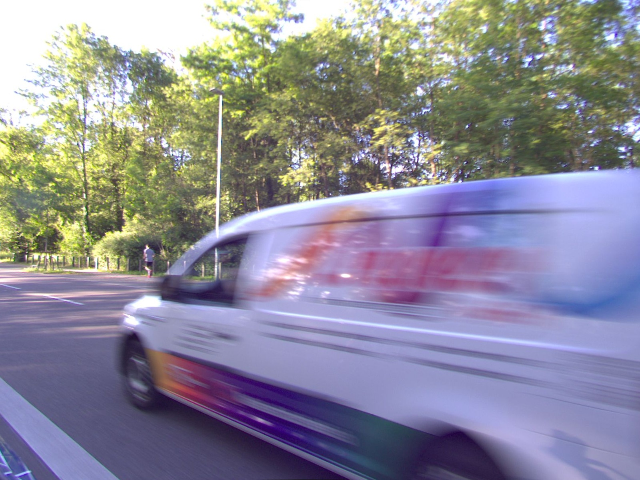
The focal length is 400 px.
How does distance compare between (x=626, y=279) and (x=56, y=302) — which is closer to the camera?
(x=626, y=279)

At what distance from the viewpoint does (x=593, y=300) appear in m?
1.48

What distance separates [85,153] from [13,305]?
2377 centimetres

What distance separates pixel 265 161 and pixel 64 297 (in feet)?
48.6

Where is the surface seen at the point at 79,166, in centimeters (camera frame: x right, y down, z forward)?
(-2028, -603, 3296)

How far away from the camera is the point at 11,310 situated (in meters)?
9.48

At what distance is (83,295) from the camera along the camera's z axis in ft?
42.0

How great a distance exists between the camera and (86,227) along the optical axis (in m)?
33.0

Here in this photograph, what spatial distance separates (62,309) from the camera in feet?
32.4

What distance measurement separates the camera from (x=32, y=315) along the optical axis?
29.4ft

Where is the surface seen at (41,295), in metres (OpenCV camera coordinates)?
(-9.09, 1.74, 12.72)

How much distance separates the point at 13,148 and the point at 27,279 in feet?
91.4

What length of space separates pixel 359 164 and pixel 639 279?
27.7 metres

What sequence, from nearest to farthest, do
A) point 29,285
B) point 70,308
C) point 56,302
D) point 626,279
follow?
1. point 626,279
2. point 70,308
3. point 56,302
4. point 29,285

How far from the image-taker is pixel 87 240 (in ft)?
107

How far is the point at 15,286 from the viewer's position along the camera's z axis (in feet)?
51.0

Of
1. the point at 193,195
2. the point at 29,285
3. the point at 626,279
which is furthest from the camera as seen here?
the point at 193,195

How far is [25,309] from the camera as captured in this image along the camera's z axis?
9769 mm

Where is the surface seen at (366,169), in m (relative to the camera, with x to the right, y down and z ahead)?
(3.45, -5.23, 30.26)

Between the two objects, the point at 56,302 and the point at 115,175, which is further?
the point at 115,175

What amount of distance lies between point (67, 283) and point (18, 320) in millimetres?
10083

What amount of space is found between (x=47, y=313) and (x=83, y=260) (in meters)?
28.1

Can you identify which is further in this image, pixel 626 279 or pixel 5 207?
pixel 5 207
